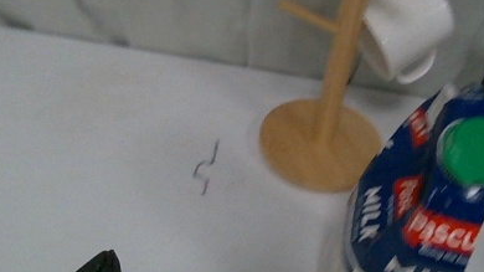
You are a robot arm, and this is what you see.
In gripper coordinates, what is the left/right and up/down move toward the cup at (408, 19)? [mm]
105 mm right, 39 mm down.

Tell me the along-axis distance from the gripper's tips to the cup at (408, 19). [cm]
Approximately 32.5 cm.

